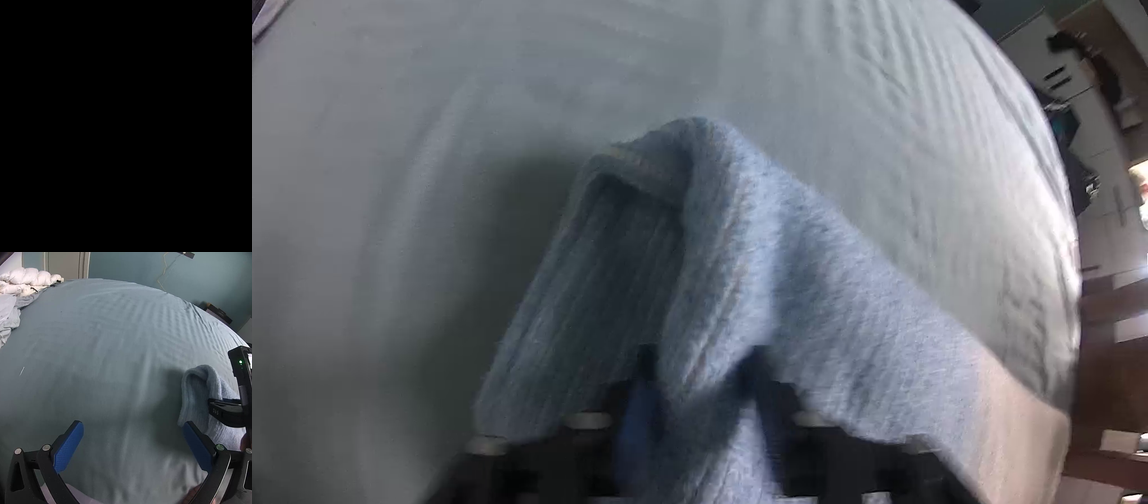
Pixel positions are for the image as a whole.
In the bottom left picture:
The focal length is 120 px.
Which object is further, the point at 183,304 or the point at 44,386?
the point at 183,304

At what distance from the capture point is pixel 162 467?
167mm

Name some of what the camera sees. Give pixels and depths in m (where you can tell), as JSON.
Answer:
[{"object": "folded light-blue knit garment", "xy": [196, 391], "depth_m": 0.225}, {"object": "white puffy duvet", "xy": [21, 281]}, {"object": "bed", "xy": [112, 333], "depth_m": 0.299}]

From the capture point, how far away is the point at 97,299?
385 millimetres

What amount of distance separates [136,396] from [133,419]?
0.147 ft

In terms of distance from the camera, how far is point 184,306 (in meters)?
0.524

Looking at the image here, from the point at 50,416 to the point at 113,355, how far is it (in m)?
0.184

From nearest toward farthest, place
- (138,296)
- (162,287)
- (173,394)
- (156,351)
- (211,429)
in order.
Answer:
(211,429), (173,394), (156,351), (138,296), (162,287)

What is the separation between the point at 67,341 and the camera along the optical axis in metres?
0.267

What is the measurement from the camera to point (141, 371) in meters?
0.257

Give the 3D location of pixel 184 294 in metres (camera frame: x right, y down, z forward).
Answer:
(0.714, -1.073, 1.119)

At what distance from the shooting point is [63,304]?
0.352 metres

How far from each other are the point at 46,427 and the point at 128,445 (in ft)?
0.504

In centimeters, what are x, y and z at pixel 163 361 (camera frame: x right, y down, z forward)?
(9.2, -4.2, 28.4)

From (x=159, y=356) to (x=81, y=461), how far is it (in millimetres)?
283

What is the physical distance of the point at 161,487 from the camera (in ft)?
0.479

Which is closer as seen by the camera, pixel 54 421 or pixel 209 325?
pixel 54 421

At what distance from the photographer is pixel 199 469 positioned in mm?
167
